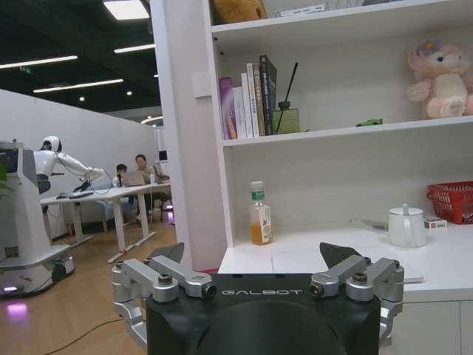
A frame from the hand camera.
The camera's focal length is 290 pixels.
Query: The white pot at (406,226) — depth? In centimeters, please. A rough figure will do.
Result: About 78cm.
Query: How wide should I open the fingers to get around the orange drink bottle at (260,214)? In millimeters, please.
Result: It measures about 66mm.
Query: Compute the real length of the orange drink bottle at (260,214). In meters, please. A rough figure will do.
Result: I'd guess 0.21m.
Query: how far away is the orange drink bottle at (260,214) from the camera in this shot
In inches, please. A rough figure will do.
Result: 36in, roughly.
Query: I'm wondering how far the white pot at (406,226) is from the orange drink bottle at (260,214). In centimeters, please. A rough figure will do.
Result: It's about 41cm.
